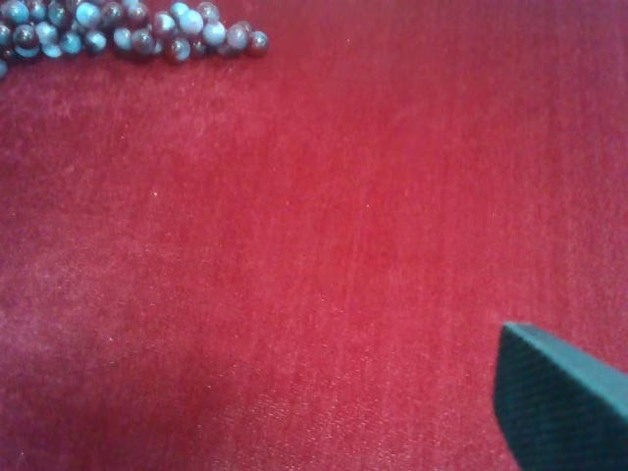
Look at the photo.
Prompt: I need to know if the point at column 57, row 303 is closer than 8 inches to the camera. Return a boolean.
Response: False

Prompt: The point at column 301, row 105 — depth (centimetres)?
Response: 47.0 centimetres

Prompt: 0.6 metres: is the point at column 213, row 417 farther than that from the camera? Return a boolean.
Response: False

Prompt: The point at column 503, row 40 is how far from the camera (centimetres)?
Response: 49.7 centimetres

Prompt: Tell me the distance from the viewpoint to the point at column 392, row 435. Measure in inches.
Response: 13.6 inches

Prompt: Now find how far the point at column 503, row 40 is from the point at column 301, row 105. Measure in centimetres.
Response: 17.7 centimetres

